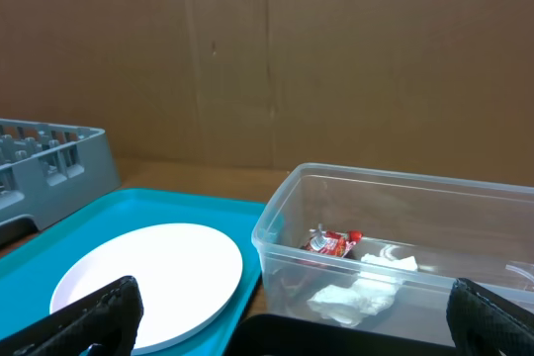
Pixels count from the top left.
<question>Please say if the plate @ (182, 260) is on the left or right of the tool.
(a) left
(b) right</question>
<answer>a</answer>
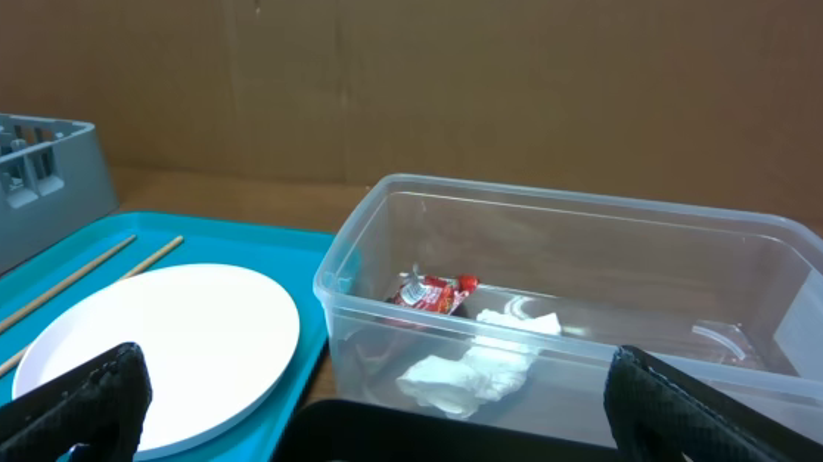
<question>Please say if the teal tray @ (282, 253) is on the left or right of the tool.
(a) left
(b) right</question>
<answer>a</answer>
